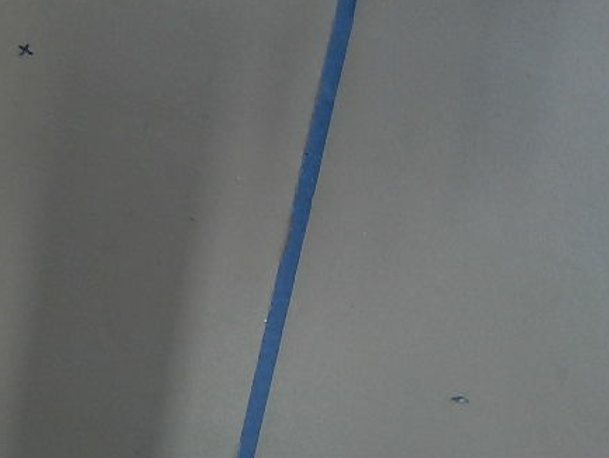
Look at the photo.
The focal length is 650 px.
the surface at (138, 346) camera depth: 35.9 centimeters
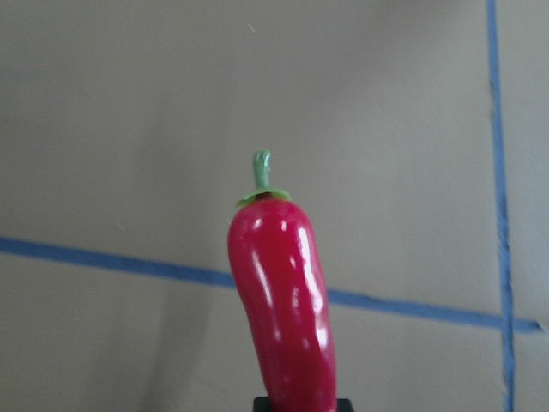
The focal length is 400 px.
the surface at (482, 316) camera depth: 30.4 centimeters
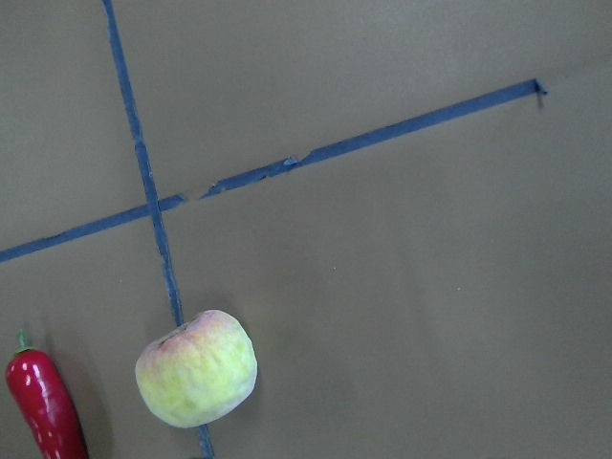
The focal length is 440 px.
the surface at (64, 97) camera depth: 39.5 centimeters
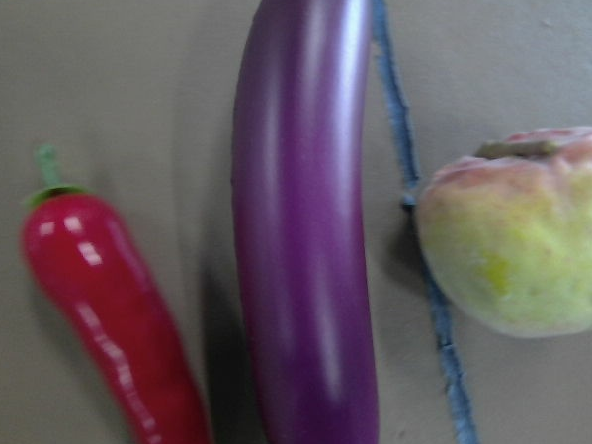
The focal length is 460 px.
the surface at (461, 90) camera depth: 20.6 centimeters
